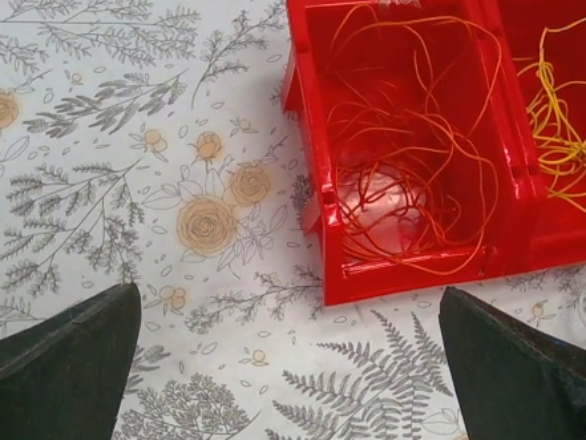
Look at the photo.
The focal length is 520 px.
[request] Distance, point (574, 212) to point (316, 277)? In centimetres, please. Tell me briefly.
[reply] 19.8 cm or so.
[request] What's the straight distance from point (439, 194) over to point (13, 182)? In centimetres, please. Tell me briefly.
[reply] About 28.7 cm apart.
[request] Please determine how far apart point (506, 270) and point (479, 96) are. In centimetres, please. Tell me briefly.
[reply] roughly 11.0 cm
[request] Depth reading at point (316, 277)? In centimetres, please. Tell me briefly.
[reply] Somewhere near 35.1 cm.
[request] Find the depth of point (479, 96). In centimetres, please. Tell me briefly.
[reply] Somewhere near 31.4 cm.
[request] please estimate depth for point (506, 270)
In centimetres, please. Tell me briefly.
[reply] Maybe 33.0 cm.
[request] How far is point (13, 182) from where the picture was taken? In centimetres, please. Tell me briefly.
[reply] I'd estimate 34.1 cm.
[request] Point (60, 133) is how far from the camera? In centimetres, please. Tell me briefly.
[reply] The camera is 35.2 cm from point (60, 133).
